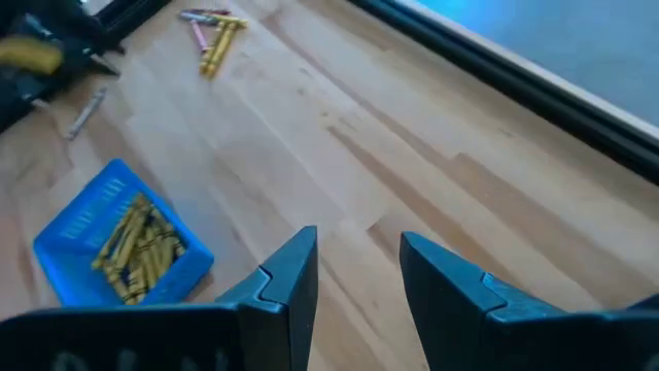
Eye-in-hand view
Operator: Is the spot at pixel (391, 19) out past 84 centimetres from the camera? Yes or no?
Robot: no
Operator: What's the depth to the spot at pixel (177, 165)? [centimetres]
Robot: 38.9 centimetres
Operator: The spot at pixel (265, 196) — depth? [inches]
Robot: 13.4 inches
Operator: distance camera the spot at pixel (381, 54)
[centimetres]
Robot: 37.5 centimetres
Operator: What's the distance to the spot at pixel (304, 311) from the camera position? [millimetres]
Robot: 78 millimetres
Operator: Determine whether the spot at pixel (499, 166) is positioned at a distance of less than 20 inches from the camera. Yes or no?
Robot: yes
